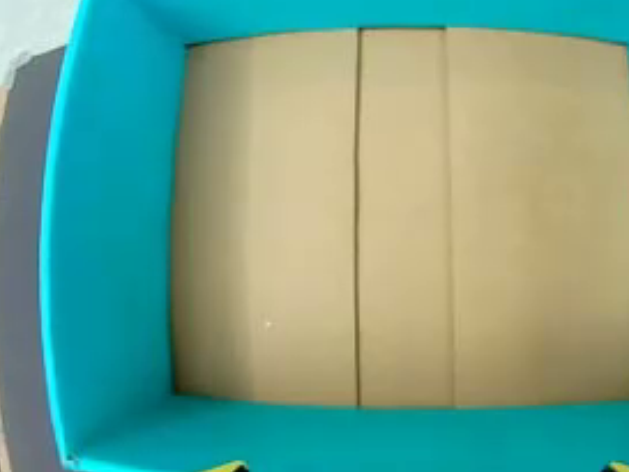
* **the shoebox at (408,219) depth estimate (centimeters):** 32.9
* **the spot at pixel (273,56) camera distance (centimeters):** 36.4
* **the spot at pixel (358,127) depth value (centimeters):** 34.3
